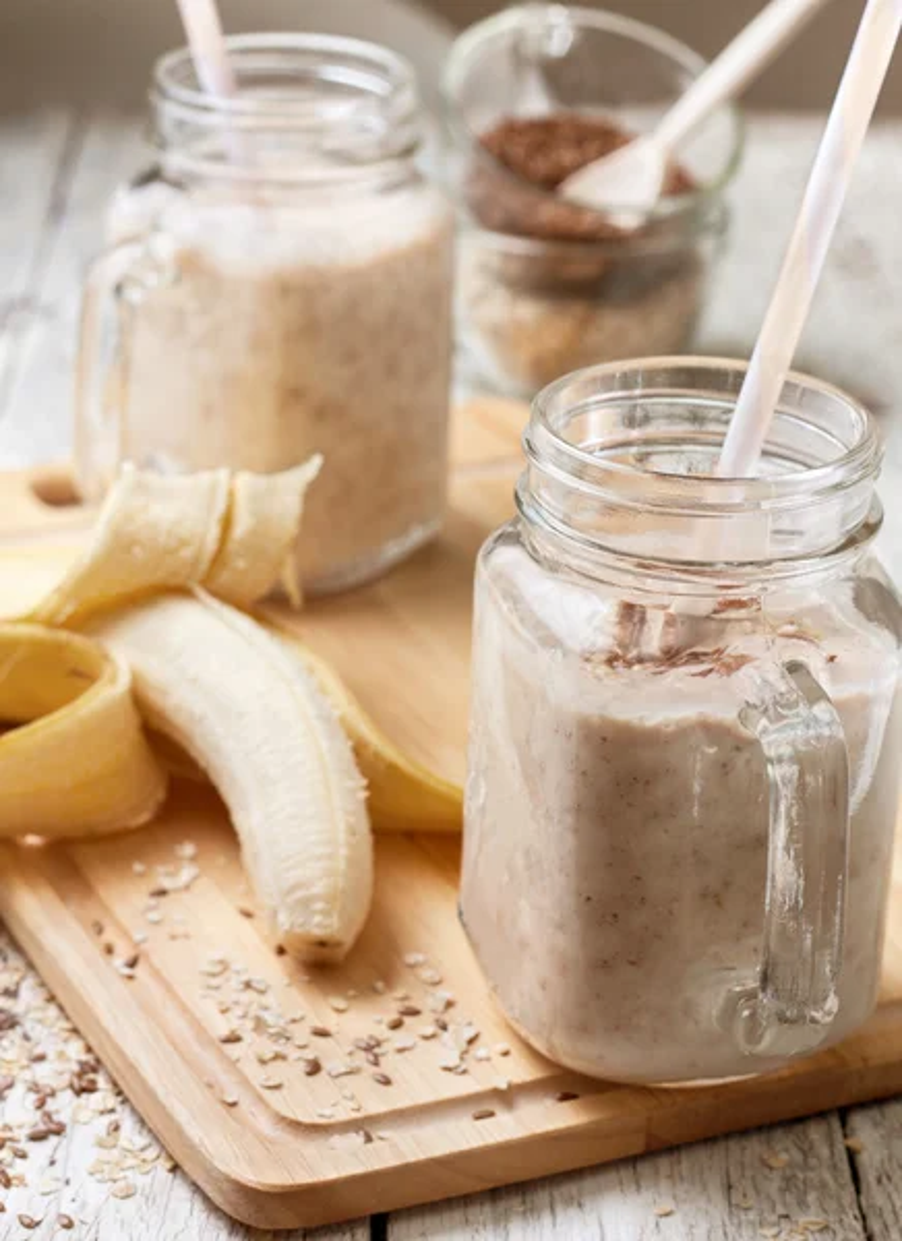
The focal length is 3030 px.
Operator: depth from camera for the peeled banana seen at [257, 758]
(A) 31.3 centimeters
(B) 14.5 centimeters
(C) 6.7 centimeters
(D) 67.8 centimeters
Robot: D
Operator: In terms of distance from the camera, does the jar handle seen at [799, 863] exceed the glass mason jar mug seen at [280, 296]?
(A) Yes
(B) No
Robot: B
Operator: Measure the straight-line distance from the jar handle seen at [799, 863] to the peeled banana seen at [257, 758].
(A) 15.3 centimeters
(B) 7.0 centimeters
Robot: A
Operator: Camera-to-jar rim seen at [702, 485] range?
(A) 38.8 centimeters
(B) 123.4 centimeters
(C) 83.9 centimeters
(D) 57.0 centimeters
Robot: D
Operator: is the spot at [898, 383] closer than 40 centimeters to the camera
(A) No
(B) Yes
Robot: A
Operator: depth from camera for the spot at [17, 588]
(A) 74.6 centimeters
(B) 24.7 centimeters
(C) 14.2 centimeters
(D) 42.9 centimeters
Robot: A
Operator: Find out if the spot at [888, 1008] is farther than 150 centimeters from the camera
(A) Yes
(B) No
Robot: B
Operator: Length of the straight line joining the jar rim seen at [702, 485] and the glass mason jar mug seen at [280, 296]?
(A) 88.3 centimeters
(B) 23.2 centimeters
(C) 56.6 centimeters
(D) 36.3 centimeters
Robot: B
